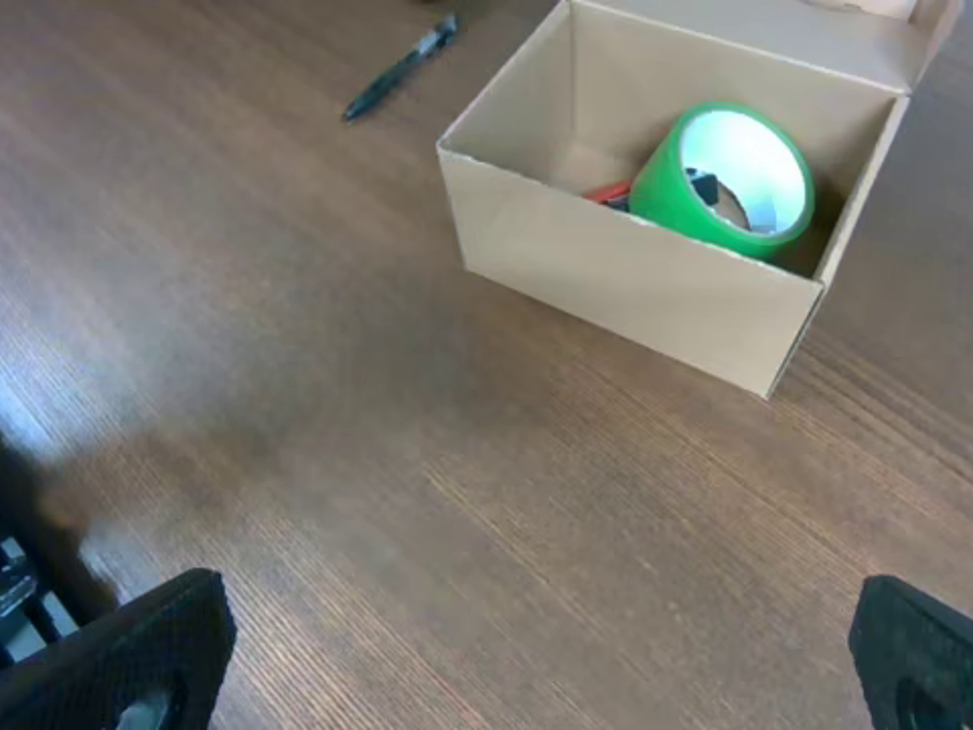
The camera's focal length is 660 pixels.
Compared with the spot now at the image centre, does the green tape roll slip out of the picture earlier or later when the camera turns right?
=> Later
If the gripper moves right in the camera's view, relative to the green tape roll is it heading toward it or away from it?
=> Toward it
